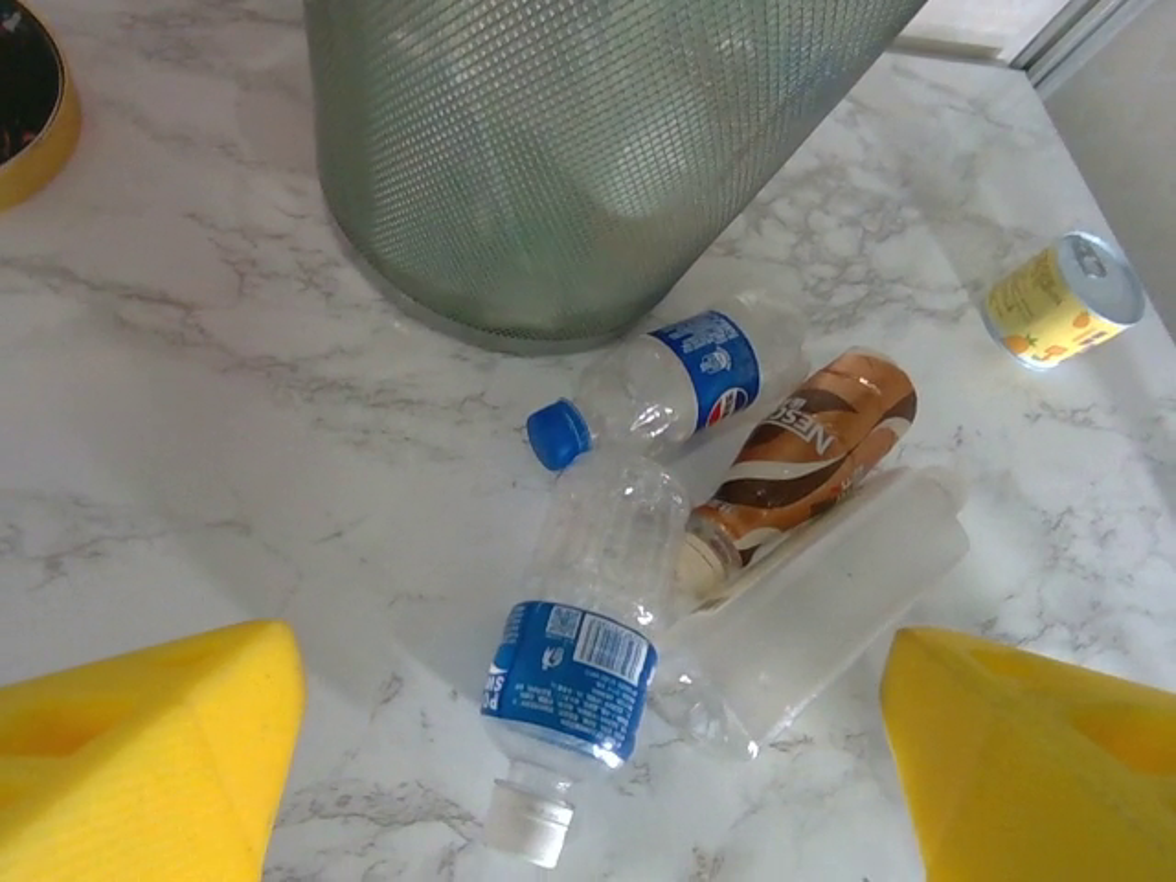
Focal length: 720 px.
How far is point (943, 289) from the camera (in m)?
0.515
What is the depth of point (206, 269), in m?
0.347
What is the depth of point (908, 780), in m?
0.089
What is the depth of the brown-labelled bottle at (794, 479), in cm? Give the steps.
True span ≈ 5.3 cm
Opposite edges: (751, 434), (826, 512)
Span in pixels = √((826 − 751)² + (512 − 434)²) = 108 px
Distance = focal length × true span / span in pixels = 720 × 5.3 / 108 = 35.3 cm
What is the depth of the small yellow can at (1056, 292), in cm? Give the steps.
True span ≈ 7.3 cm
Opposite edges: (1035, 255), (1089, 349)
Span in pixels = √((1089 − 1035)² + (349 − 255)²) = 108 px
Distance = focal length × true span / span in pixels = 720 × 7.3 / 108 = 48.7 cm
